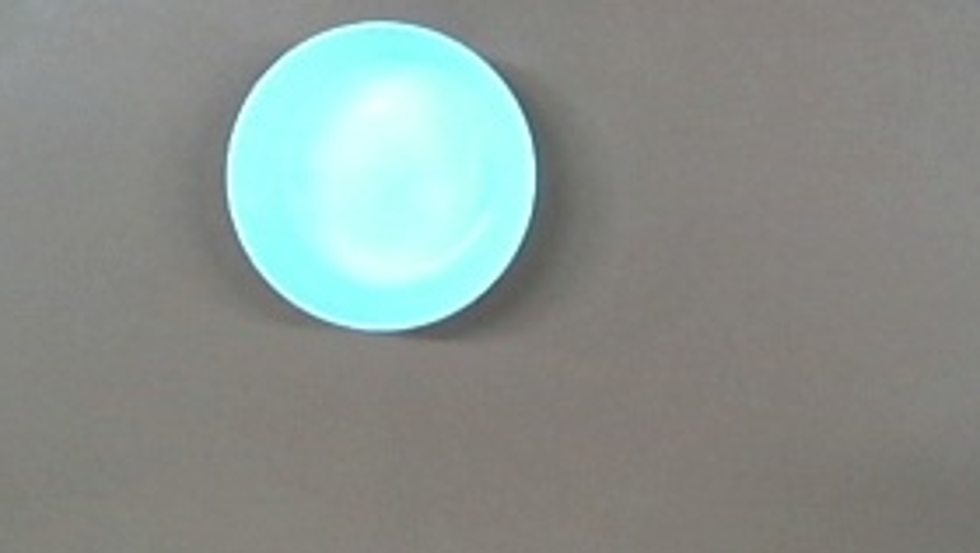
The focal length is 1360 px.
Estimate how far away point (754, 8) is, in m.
0.567
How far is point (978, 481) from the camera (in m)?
0.560
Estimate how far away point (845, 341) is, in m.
0.563
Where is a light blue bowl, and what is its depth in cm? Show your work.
Location: (383, 145)
Edge pixels: (381, 22), (381, 330)
Size in the image = 330 - 22 = 308 px
Physical size ≈ 12.4 cm
Distance from the camera = focal length · physical size / size in the image = 1360 · 12.4 / 308 = 54.8 cm
